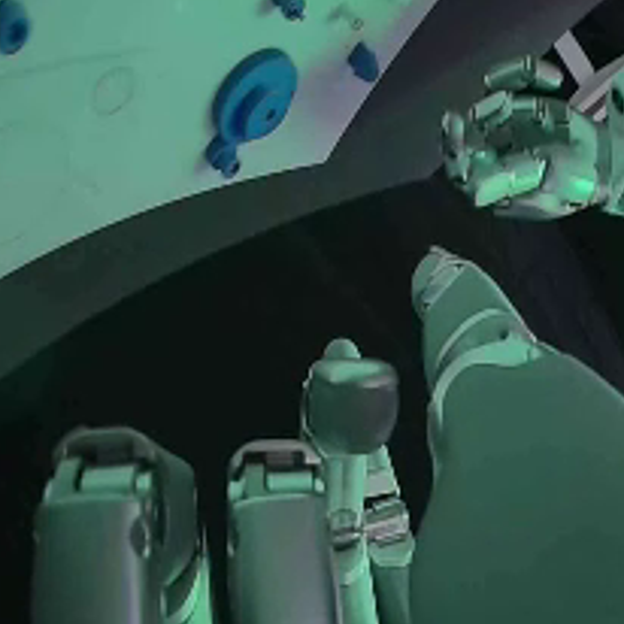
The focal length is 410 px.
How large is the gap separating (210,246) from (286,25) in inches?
8.30

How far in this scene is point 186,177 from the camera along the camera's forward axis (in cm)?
30.1

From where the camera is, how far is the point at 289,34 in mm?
260

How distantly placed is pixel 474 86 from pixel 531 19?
0.115 metres

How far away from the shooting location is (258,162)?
1.179 ft

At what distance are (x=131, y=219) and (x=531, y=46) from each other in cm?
56.4

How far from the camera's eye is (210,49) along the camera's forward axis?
0.746ft

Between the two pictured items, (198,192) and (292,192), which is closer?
(198,192)

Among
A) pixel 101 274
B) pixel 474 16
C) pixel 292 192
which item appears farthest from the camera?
pixel 292 192

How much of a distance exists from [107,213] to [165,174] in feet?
0.142

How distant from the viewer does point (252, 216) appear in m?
0.441

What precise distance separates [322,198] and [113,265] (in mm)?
292

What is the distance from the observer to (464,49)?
0.427 meters

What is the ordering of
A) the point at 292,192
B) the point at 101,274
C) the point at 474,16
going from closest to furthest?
the point at 101,274, the point at 474,16, the point at 292,192

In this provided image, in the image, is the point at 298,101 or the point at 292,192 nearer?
the point at 298,101

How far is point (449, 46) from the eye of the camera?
1.320 ft

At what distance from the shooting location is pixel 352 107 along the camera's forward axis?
1.287 ft

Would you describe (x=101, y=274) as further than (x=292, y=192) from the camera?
No

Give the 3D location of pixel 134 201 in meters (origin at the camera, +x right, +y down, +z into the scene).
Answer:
(-0.122, -0.062, 0.277)

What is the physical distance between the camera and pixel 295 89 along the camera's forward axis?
28.7 centimetres

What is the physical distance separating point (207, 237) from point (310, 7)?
205 mm

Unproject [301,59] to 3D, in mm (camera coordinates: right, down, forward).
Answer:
(-15, -146, 288)

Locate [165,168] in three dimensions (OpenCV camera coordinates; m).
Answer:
(-0.102, -0.079, 0.277)
